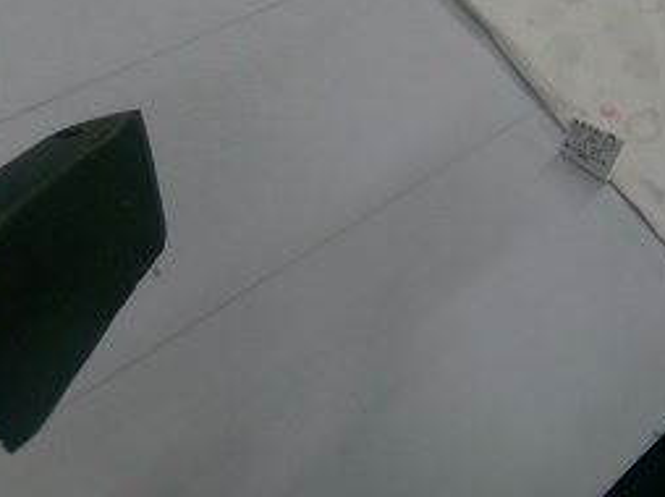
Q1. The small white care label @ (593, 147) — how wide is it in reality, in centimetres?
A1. 1.8 cm

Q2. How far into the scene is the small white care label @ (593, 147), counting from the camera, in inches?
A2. 7.7 in

